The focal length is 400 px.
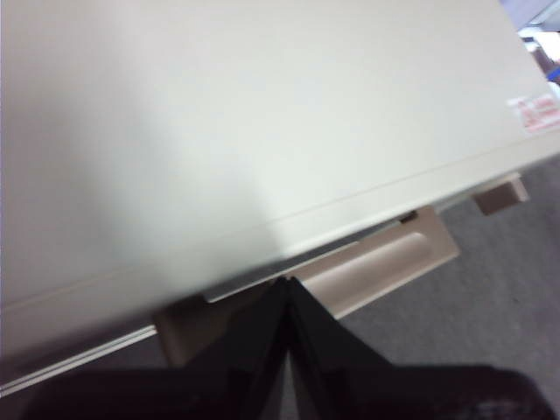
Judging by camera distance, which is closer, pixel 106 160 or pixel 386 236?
pixel 106 160

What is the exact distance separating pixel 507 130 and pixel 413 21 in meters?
0.081

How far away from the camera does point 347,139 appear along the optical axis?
16.8 cm

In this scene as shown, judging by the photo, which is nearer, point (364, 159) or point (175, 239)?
point (175, 239)

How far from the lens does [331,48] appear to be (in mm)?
186

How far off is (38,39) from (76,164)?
0.046 m

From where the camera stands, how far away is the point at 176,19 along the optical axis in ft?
0.504

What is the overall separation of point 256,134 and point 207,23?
5.2 cm

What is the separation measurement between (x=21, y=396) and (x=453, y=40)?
0.343m

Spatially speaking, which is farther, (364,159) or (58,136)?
(364,159)

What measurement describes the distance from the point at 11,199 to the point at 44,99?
0.109ft

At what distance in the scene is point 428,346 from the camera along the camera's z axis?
39.8 cm

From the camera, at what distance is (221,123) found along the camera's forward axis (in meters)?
0.144

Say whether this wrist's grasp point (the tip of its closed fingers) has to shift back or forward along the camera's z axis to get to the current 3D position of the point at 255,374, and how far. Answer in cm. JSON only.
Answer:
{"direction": "back", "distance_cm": 4.6}

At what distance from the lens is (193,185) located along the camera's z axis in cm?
13.0

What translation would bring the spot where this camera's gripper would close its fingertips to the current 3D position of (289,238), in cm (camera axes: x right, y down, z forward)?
(0.0, -2.0, 1.6)

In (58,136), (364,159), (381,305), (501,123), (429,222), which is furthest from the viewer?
(381,305)

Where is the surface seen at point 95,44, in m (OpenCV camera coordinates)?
(-0.064, -0.056, 0.135)

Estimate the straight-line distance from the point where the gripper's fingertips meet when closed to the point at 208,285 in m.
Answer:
0.026

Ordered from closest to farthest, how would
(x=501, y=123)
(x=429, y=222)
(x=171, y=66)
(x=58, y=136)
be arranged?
(x=58, y=136) → (x=171, y=66) → (x=429, y=222) → (x=501, y=123)

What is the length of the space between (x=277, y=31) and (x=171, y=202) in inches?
3.81

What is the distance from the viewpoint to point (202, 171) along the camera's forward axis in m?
0.134

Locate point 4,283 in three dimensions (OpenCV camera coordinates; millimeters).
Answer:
(-71, 19, 100)

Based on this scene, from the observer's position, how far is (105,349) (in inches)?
8.60

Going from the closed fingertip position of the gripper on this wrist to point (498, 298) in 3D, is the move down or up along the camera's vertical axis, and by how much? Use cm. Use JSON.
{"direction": "down", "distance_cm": 7.4}

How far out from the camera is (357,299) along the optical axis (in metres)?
0.156

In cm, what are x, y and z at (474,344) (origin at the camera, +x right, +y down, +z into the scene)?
(20.0, 14.3, 42.6)
